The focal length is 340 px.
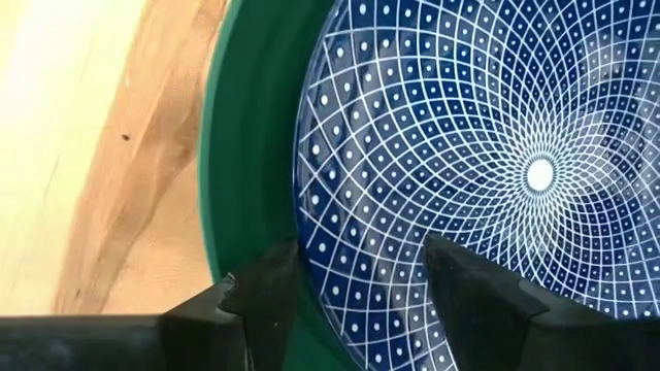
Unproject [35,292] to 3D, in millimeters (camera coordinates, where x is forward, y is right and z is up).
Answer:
(112, -101, -35)

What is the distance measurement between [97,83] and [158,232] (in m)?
0.054

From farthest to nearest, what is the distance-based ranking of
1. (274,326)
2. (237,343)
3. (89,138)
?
1. (89,138)
2. (274,326)
3. (237,343)

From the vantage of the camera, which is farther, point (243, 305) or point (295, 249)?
point (295, 249)

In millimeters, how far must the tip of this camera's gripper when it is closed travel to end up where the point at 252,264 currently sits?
42

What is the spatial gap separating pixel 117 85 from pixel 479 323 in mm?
129

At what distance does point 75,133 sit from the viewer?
11.0cm

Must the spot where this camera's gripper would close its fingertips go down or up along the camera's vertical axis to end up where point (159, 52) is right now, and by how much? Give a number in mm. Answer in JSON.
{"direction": "up", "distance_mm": 66}

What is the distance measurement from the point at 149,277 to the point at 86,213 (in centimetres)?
3.1

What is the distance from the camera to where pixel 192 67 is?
4.59 inches

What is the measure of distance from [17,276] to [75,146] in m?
0.047

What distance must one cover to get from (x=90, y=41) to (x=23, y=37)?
1.8cm

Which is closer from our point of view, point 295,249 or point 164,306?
point 295,249

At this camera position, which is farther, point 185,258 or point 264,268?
point 185,258

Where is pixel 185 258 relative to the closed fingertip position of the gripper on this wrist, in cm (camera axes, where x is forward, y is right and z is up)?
(1.4, -6.5, -0.7)

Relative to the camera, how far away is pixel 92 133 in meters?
0.111

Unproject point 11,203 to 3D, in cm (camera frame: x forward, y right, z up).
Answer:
(10.8, -10.5, -0.5)

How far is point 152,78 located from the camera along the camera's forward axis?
0.114 m

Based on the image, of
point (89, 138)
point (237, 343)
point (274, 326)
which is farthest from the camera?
point (89, 138)

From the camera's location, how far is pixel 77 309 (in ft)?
0.381

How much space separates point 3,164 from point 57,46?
41 millimetres

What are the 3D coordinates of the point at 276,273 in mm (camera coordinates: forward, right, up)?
(75, -13, -19)

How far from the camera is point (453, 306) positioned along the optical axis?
0.277 ft

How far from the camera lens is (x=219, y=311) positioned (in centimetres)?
5.8

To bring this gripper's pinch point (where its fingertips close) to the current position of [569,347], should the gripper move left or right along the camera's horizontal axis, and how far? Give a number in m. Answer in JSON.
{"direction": "right", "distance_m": 0.025}

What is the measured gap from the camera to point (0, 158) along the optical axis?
106mm

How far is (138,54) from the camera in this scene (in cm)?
11.2
